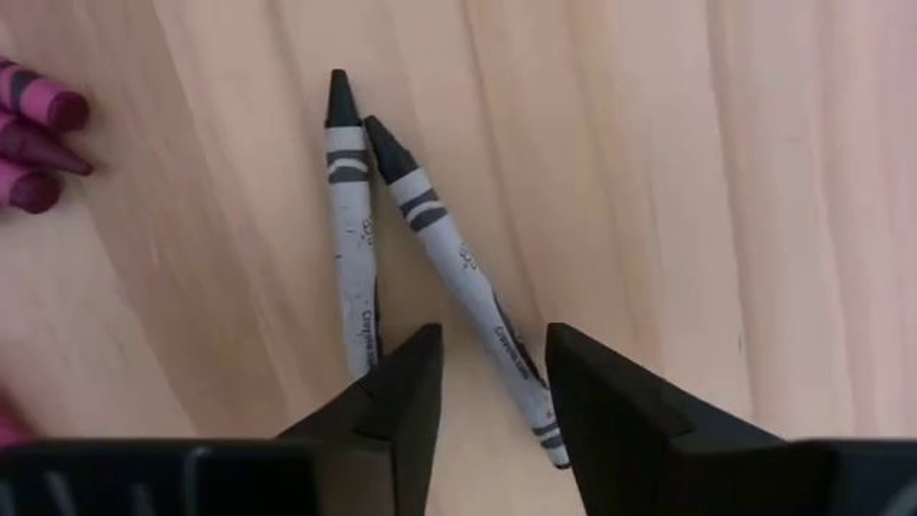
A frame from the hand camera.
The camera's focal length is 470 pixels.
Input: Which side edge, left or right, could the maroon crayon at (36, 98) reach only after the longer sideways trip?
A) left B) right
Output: B
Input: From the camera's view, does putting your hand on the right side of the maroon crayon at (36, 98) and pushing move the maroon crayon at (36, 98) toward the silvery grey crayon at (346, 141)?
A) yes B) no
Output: B
